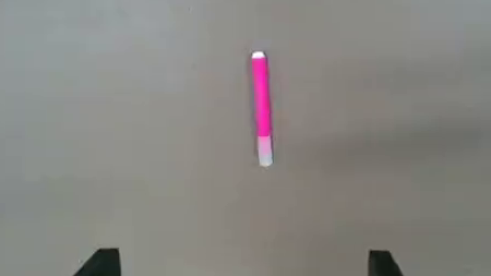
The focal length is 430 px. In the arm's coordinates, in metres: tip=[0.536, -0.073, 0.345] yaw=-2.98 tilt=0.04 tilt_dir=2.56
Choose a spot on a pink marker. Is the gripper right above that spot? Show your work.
Pink marker: pixel (261, 74)
Where the gripper would land: (258, 118)
Offset right in the image: about 0.004 m
Offset up in the image: about 0.050 m
Image right, in the arm's axes = (cos(yaw), sin(yaw)) = (cos(-2.98), sin(-2.98)) = (-0.987, -0.161)
Image up, in the arm's axes = (-sin(yaw), cos(yaw)) = (0.161, -0.987)
Move = offset right * image right + offset up * image up = 0.004 * (-0.987, -0.161) + 0.050 * (0.161, -0.987) = (0.004, -0.050) m
New position = tip + move = (0.536, -0.073) + (0.004, -0.050) = (0.540, -0.123) m
Distance to move = sqrt(0.004^2 + (-0.050)^2) = 0.050 m
Lined up (within 0.02 m)? 0.050 >= 0.02, so no
